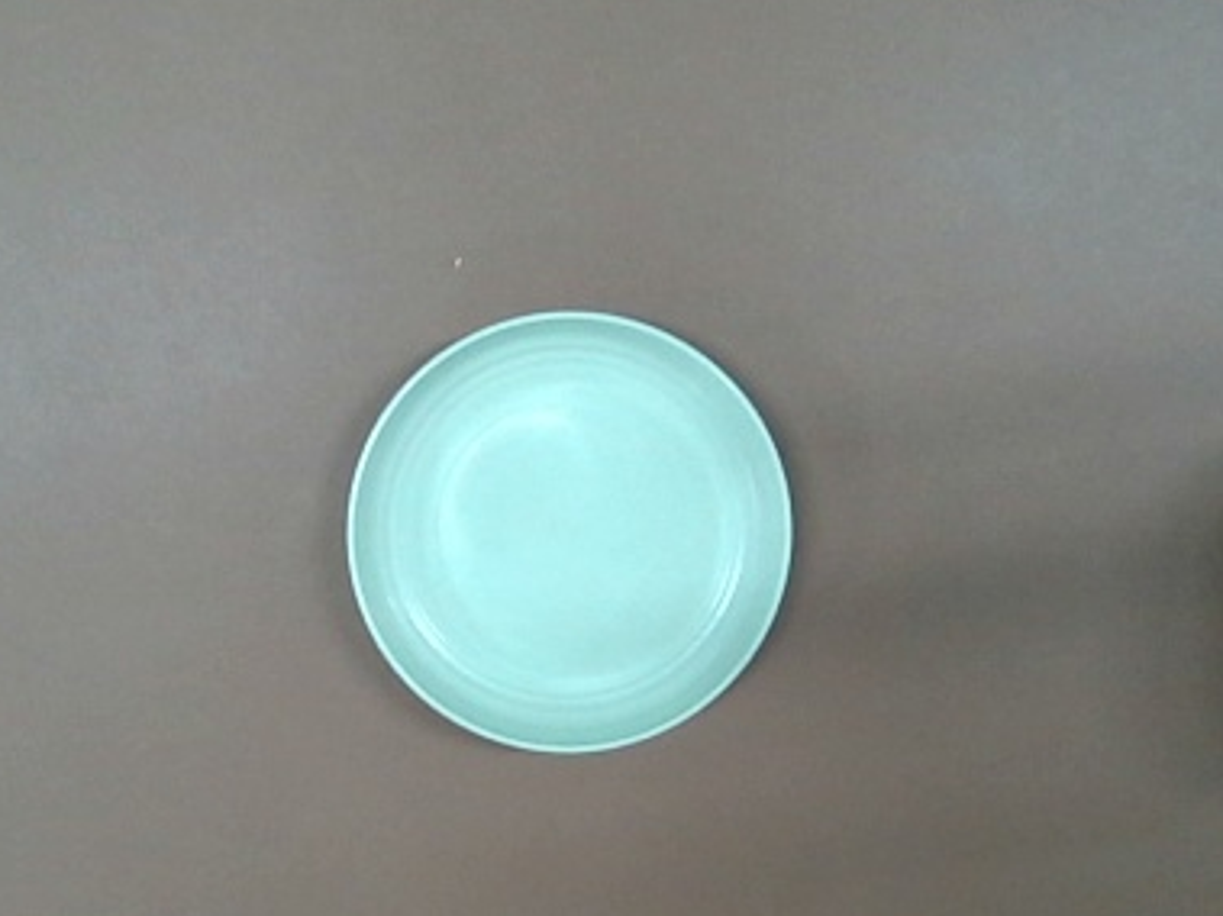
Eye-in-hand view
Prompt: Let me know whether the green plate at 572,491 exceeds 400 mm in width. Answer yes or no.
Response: no

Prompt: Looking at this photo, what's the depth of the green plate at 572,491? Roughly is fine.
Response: approx. 22 in

